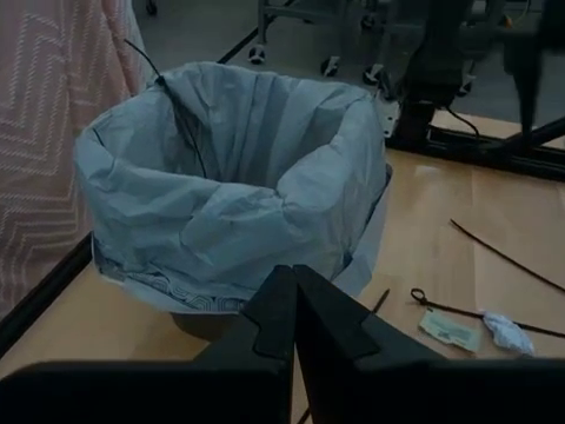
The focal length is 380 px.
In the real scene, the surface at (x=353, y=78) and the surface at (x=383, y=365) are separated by 2676 millimeters, point to point.
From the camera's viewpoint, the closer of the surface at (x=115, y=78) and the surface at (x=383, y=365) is the surface at (x=383, y=365).
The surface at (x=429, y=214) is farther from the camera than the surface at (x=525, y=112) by 200 millimeters.
